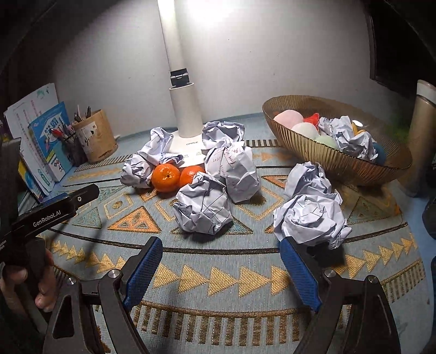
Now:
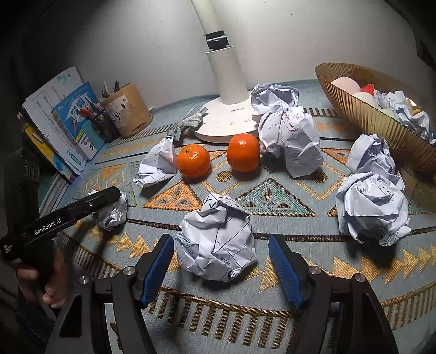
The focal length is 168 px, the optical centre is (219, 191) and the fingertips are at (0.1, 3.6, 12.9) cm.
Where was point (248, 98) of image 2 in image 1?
[201, 133]
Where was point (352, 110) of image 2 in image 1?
[289, 141]
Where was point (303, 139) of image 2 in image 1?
[240, 170]
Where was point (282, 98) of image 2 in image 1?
[228, 134]
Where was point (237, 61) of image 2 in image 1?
[196, 98]
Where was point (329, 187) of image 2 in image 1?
[267, 209]
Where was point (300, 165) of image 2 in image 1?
[240, 191]
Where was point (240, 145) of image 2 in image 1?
[190, 176]
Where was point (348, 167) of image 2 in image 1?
[286, 191]
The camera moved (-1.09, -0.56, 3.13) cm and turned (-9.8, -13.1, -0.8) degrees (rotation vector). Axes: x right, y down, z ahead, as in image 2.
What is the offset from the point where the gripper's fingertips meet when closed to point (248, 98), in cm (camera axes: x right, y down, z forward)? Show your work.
In image 1: (201, 133)
Lens distortion: too large to triangulate
Estimated depth ≈ 25.6 cm
Right of the camera ≈ 5.0 cm
Down from the camera ≈ -16.1 cm
Offset = (right, down, depth) - fingertips = (5.0, -16.1, 25.6) - (0.1, 3.6, 12.9) = (4.9, -19.7, 12.7) cm
Would closing now pinch that exact spot? no
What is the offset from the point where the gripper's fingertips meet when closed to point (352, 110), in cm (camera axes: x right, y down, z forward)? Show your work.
In image 1: (289, 141)
Lens distortion: too large to triangulate
Estimated depth ≈ 11.2 cm
Right of the camera ≈ 13.2 cm
Down from the camera ≈ -8.1 cm
Offset = (right, down, depth) - fingertips = (13.2, -8.1, 11.2) - (0.1, 3.6, 12.9) = (13.1, -11.7, -1.7) cm
Would closing now pinch that exact spot? no
